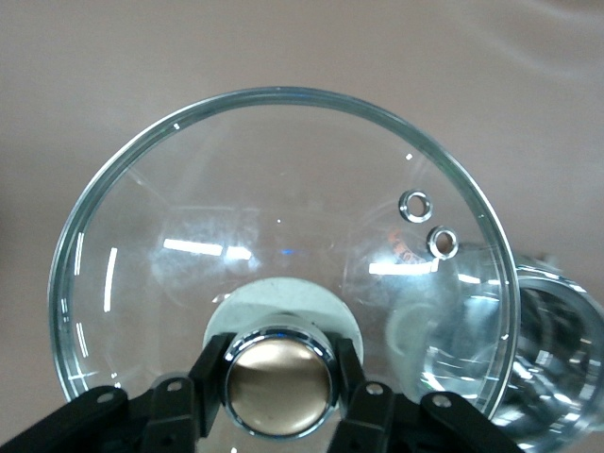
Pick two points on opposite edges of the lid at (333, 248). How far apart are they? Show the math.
Actual size: about 22.9 cm
Endpoints: (60, 237), (510, 256)
Apparent size = sqrt((510 - 60)^2 + (256 - 237)^2) = 450 px
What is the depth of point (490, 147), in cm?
50.8
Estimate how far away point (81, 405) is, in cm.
10.2
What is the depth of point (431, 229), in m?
0.216
